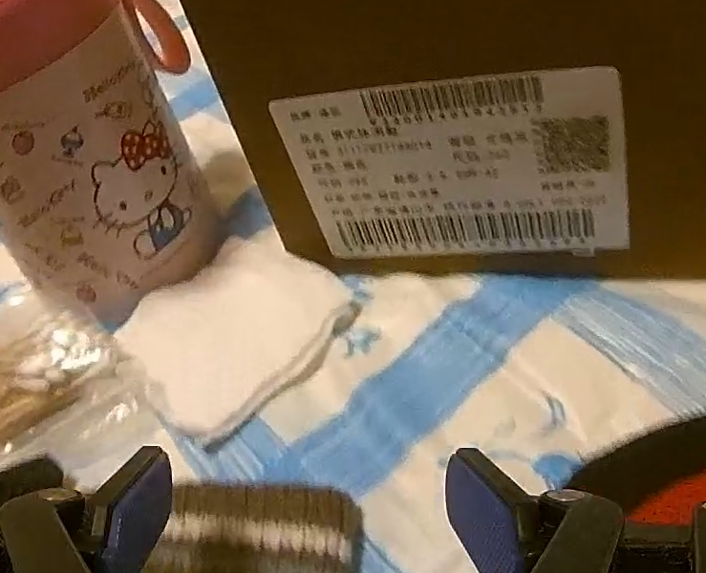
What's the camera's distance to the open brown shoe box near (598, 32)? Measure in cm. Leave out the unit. 16.4
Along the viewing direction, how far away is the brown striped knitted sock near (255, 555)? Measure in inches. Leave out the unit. 6.8
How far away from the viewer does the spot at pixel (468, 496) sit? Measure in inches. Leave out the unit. 4.6
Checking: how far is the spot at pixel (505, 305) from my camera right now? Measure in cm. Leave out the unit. 22.7
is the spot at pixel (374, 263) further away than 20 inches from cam No
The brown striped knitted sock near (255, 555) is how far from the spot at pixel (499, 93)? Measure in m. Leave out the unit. 0.137
